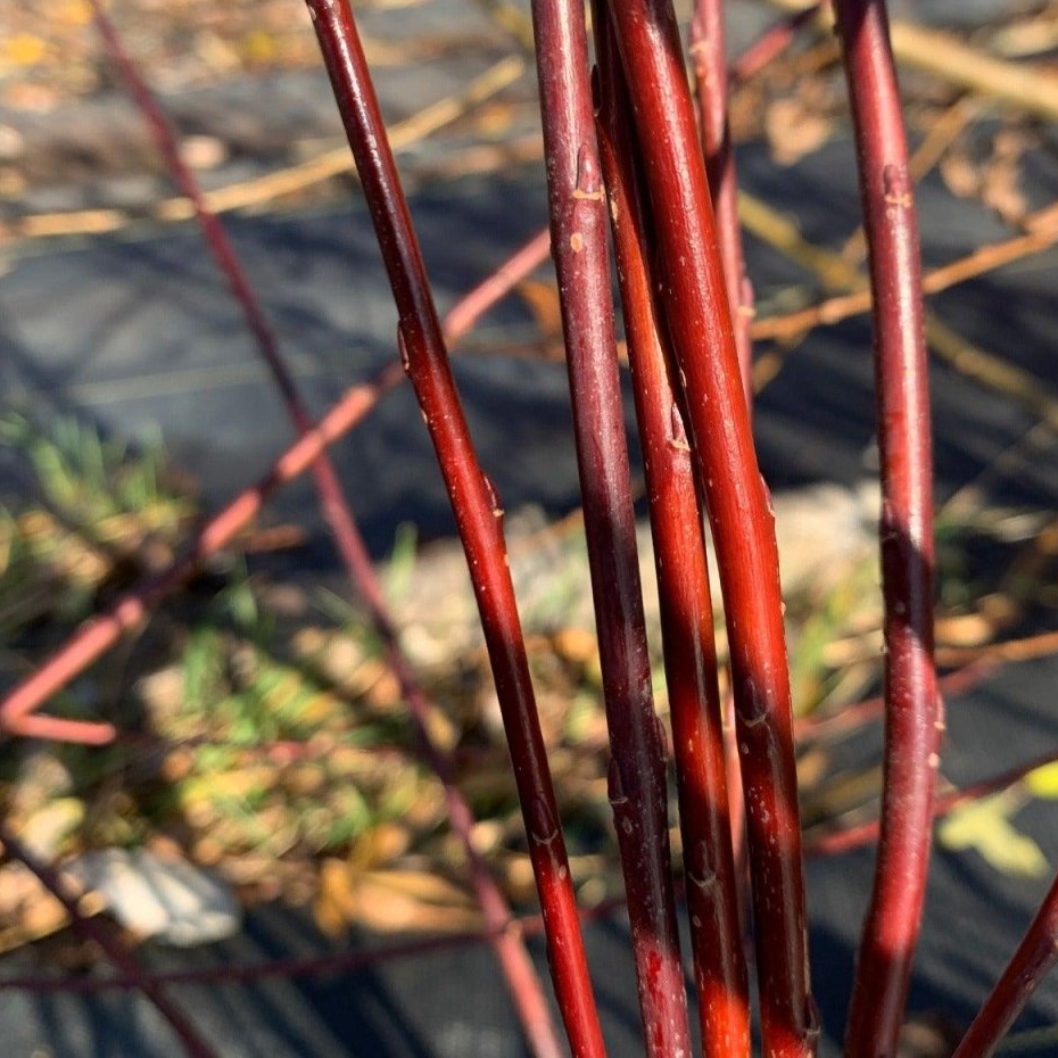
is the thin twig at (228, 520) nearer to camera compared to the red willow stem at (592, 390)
nope

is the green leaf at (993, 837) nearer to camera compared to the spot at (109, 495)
yep

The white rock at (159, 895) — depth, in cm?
~75.7 cm

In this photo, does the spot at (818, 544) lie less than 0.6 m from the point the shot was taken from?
nope

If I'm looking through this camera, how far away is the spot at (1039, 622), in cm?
~85.1 cm

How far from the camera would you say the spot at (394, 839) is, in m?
~0.797 m

